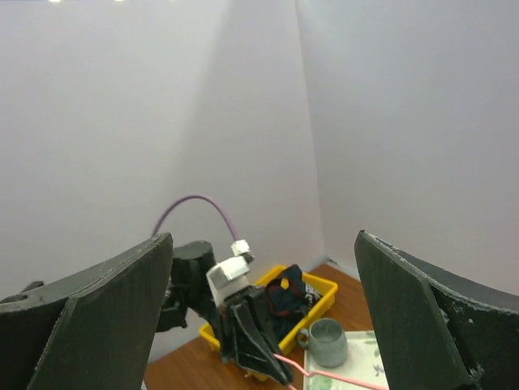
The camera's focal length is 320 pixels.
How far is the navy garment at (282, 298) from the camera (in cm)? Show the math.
True span ~ 13.8 cm
Opposite edges: (268, 284), (302, 318)
Span in the image = sqrt((302 - 268)**2 + (318 - 284)**2) = 48 px
Distance = focal length * true span / span in the image = 320 * 13.8 / 48 = 92.0 cm
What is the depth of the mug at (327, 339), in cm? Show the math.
True span ~ 9.9 cm
Opposite edges: (312, 355), (341, 327)
Span in the image = sqrt((341 - 312)**2 + (355 - 327)**2) = 40 px
Distance = focal length * true span / span in the image = 320 * 9.9 / 40 = 79.2 cm
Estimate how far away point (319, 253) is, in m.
1.255
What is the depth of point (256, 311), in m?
0.441
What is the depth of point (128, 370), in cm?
10.2
